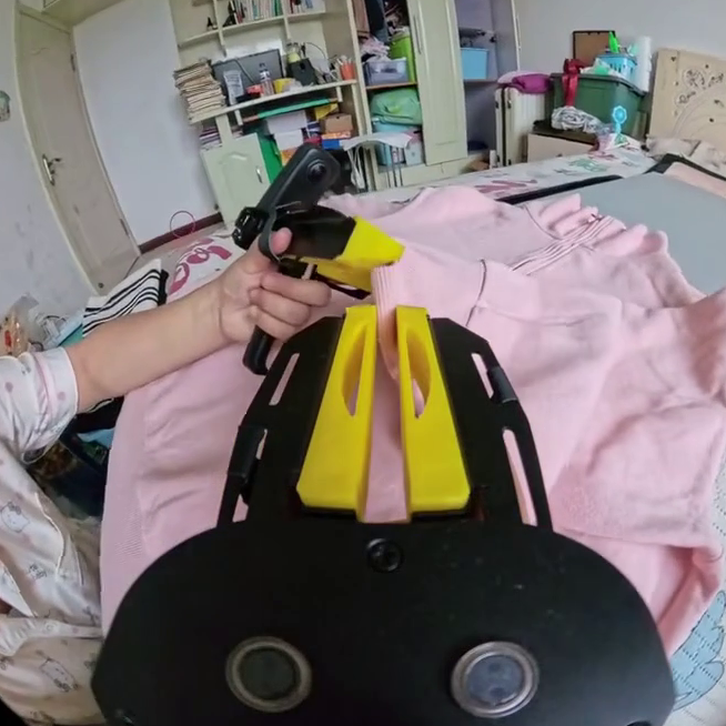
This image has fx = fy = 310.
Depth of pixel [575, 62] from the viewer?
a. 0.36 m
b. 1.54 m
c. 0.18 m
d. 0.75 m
b
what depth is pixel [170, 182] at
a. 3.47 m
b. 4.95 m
a
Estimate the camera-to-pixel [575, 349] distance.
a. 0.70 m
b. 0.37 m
b
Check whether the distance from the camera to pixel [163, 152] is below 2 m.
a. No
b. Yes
a
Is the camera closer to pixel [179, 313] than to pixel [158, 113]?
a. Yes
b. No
a
